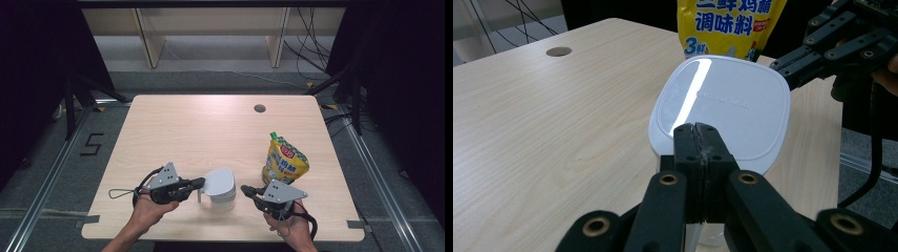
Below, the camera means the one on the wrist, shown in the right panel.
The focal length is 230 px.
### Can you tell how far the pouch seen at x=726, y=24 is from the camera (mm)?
266 mm

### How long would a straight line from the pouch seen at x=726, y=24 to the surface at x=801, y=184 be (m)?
0.199 m

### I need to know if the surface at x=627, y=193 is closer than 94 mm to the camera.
No

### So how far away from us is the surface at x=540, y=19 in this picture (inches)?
61.4 in

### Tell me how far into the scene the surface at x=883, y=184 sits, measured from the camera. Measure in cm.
102.4 cm

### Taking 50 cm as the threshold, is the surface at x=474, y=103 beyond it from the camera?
No

